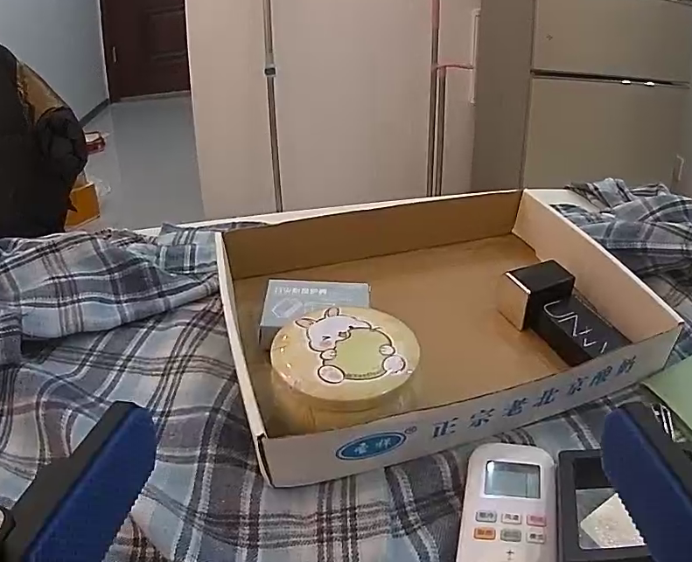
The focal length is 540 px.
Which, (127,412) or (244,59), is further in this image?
(244,59)

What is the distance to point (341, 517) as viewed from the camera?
0.21 m

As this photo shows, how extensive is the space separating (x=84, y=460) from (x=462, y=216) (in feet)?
1.16

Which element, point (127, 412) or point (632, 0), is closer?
point (127, 412)

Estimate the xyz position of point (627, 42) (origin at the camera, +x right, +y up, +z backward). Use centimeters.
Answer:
(73.2, 61.9, -116.4)

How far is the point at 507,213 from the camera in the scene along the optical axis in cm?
40.9

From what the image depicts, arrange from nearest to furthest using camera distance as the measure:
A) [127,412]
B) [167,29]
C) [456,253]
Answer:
[127,412]
[456,253]
[167,29]

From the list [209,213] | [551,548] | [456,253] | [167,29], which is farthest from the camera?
[167,29]

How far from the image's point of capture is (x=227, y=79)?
160.2 cm

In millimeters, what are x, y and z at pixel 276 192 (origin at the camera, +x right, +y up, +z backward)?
(-238, 300, -1815)

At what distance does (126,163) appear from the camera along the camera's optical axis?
2736mm

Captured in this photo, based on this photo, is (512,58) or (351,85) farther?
(351,85)

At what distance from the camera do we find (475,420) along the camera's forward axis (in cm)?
23.9

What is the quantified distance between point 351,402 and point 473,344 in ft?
0.40

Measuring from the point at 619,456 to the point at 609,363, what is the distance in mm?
176

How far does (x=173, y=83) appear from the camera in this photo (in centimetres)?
398.2

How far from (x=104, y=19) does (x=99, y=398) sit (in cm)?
439.2

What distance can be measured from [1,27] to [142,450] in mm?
3111

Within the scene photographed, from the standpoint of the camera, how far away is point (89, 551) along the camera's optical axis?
0.250ft

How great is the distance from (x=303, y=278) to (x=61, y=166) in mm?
1210

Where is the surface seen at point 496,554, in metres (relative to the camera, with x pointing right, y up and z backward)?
(0.056, -0.106, -0.182)

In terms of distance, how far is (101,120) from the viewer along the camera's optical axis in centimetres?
356.2

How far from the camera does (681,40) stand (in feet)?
3.81
